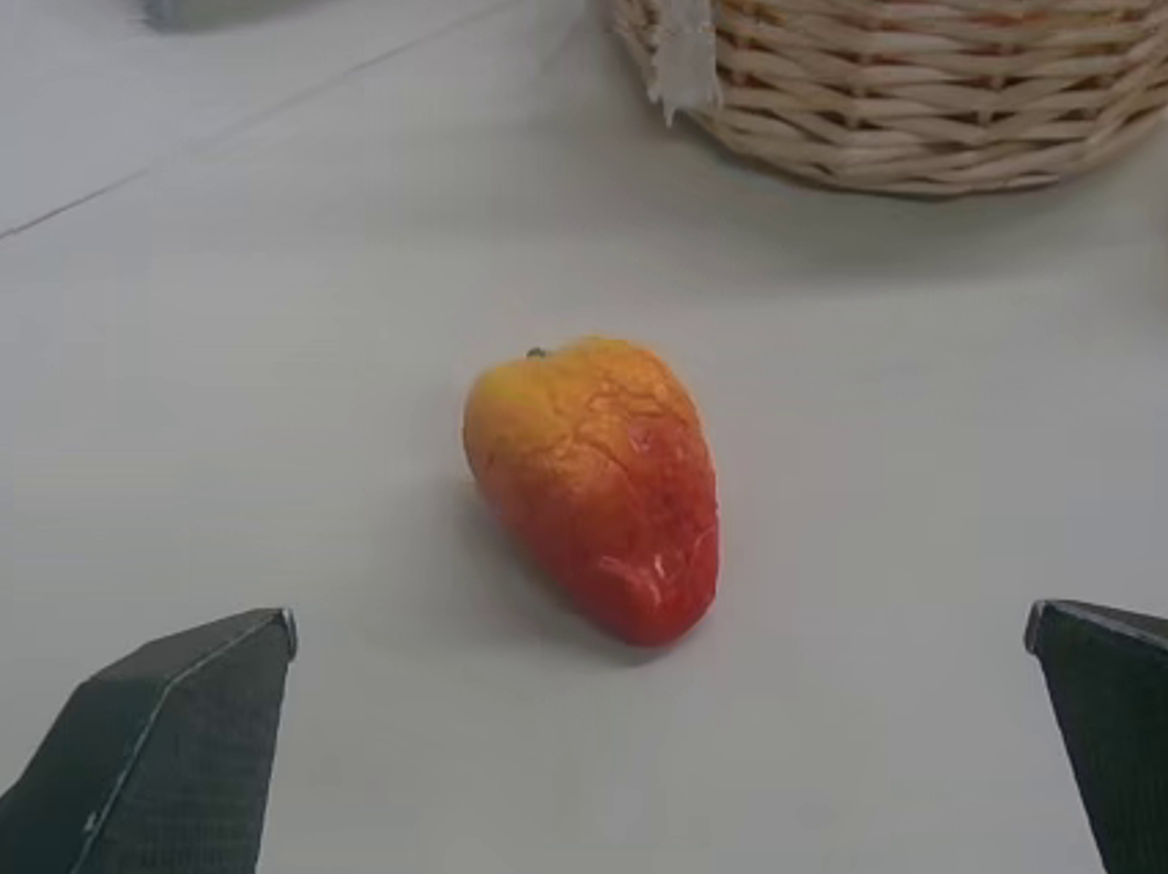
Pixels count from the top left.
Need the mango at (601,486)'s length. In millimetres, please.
71 millimetres.
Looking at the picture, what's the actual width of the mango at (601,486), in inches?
1.9 inches.
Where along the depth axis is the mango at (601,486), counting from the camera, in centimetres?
23.0 centimetres.
